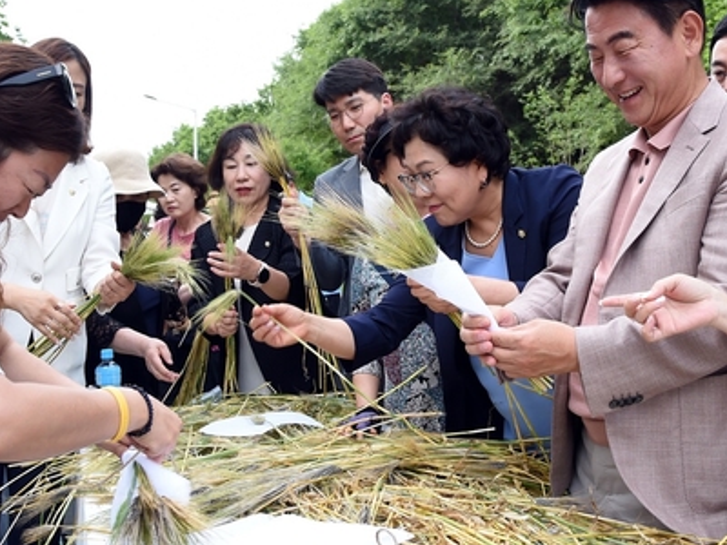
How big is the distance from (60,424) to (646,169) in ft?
4.08

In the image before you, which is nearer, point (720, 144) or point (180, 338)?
point (720, 144)

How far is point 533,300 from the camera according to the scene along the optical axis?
7.04 ft

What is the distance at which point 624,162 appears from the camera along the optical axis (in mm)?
2045

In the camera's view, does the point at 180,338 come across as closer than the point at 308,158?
Yes

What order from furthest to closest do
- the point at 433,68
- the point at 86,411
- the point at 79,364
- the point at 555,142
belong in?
the point at 433,68
the point at 555,142
the point at 79,364
the point at 86,411

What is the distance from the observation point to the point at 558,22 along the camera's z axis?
2258cm

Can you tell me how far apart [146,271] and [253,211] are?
1.05 metres

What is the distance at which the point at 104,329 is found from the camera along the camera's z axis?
377 centimetres

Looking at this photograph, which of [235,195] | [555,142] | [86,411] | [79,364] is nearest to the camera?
[86,411]

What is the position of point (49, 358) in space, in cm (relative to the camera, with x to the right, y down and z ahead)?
(-102, 28, 314)

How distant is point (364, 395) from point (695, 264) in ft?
4.51

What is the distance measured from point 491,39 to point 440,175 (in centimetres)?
2532

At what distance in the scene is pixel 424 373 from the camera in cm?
300

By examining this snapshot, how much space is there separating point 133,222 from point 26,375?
2521 mm

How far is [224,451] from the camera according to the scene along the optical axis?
2.54m

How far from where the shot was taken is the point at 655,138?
1934 mm

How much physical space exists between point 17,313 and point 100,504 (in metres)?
1.16

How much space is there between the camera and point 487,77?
25.2 meters

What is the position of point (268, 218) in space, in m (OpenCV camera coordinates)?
(-0.40, -0.23, 4.05)

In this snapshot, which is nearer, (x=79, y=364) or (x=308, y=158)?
(x=79, y=364)

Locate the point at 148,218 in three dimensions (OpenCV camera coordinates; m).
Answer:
(-1.13, -0.29, 5.05)

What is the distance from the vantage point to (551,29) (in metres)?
23.0
